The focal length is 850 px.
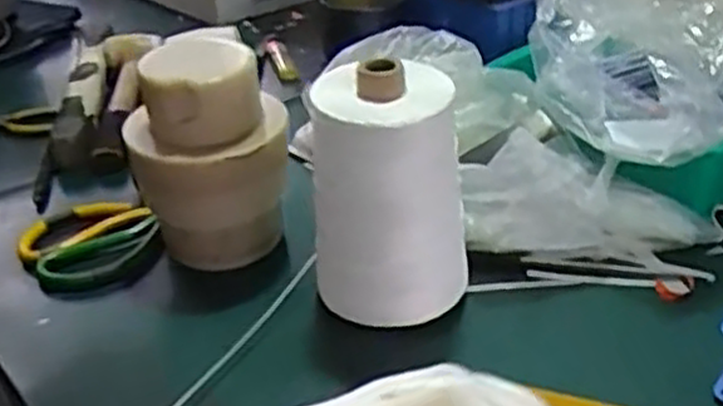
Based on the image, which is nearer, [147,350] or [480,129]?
[147,350]

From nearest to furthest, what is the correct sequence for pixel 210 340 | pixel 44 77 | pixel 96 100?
1. pixel 210 340
2. pixel 96 100
3. pixel 44 77

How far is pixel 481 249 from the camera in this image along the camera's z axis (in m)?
0.65

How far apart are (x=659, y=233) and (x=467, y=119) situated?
7.12 inches

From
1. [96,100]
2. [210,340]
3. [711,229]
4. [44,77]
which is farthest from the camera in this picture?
[44,77]

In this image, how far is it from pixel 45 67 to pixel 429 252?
68.5cm

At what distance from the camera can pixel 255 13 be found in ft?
3.91

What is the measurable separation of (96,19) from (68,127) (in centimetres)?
38.1

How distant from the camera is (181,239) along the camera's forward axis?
0.64 m

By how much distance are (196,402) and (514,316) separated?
0.23 meters

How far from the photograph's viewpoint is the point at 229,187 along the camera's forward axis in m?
0.61

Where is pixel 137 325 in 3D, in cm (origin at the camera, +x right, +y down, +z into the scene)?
(-15.5, 8.5, 60.7)

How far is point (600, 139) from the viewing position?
0.61 meters

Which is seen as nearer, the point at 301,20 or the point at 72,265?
the point at 72,265

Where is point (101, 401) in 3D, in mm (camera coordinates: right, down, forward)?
(-159, 122, 536)

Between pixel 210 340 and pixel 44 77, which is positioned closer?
pixel 210 340

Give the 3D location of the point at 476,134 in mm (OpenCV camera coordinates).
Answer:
(96, -57, 706)

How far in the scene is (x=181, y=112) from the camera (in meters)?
0.58

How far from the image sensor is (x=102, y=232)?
693mm

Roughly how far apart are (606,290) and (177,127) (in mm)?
324

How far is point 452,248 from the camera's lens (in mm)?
558

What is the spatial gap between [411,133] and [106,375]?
0.25m

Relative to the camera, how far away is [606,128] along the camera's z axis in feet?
2.01
